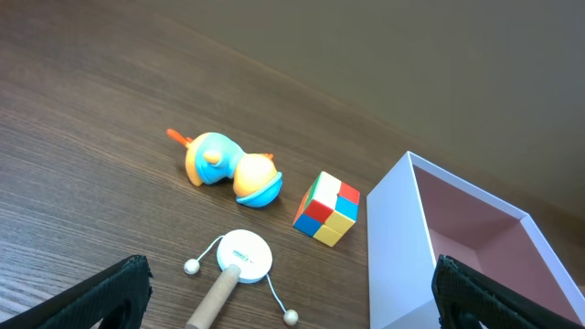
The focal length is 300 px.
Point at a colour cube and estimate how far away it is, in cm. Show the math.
Pixel: (325, 217)
Edges: (314, 237), (344, 183)
Span in pixels = sqrt((344 - 314)**2 + (237 - 183)**2) = 62 px
Real span ~ 6.7 cm
Depth = focal length * real span / span in pixels = 300 * 6.7 / 62 = 32.4 cm
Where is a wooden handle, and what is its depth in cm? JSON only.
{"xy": [204, 315], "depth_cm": 20.7}
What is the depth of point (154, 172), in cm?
29.4
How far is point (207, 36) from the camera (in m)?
0.572
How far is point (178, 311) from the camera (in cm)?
21.5
